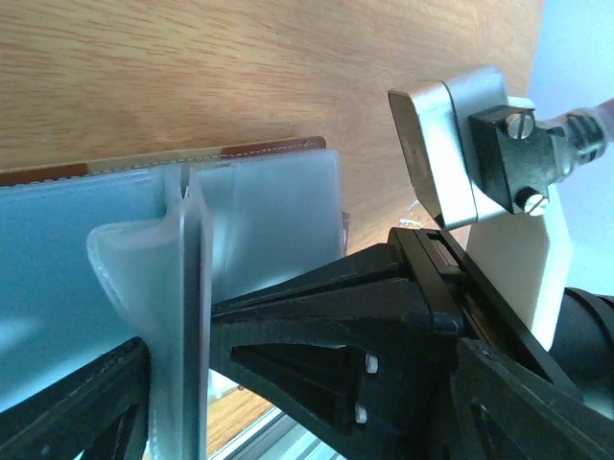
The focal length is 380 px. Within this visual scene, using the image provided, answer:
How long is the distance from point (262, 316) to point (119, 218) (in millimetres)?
52

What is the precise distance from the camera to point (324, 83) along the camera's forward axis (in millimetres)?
174

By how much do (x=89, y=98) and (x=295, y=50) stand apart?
0.087 metres

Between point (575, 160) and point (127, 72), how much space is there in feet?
0.381

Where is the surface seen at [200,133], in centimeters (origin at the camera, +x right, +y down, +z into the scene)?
(-3.5, -3.2, 12.7)

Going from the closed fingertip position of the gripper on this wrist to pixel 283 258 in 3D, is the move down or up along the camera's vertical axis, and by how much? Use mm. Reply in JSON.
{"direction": "up", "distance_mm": 21}

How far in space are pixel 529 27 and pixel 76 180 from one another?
0.544m

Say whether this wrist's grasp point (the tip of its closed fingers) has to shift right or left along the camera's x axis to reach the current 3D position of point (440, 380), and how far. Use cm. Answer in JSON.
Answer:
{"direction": "right", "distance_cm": 3.8}

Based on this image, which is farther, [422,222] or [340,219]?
[422,222]

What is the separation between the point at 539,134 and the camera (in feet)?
0.268

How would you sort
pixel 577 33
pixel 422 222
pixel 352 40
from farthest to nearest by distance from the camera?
pixel 577 33
pixel 422 222
pixel 352 40

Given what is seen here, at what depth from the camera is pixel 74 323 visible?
3.86 inches

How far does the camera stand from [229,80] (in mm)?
133

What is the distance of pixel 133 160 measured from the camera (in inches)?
4.39

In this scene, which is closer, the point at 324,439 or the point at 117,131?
the point at 117,131

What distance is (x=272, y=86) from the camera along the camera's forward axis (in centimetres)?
14.9

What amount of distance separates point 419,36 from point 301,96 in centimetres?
12.4

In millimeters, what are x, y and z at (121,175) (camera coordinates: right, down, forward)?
(-51, -14, 104)

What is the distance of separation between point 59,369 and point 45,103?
6.8 cm

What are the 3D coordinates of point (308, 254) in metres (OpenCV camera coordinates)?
(0.002, 0.012, 0.162)

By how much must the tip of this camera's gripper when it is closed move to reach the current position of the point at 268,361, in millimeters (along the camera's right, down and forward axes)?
(-13, 14, 38)

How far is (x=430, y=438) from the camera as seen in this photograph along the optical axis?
0.371ft

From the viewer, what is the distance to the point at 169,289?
9.4 centimetres

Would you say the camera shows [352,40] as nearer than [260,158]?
No

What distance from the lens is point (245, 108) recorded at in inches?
5.53

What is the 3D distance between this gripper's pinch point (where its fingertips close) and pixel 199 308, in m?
0.031

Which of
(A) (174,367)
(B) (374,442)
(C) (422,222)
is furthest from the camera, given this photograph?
(C) (422,222)
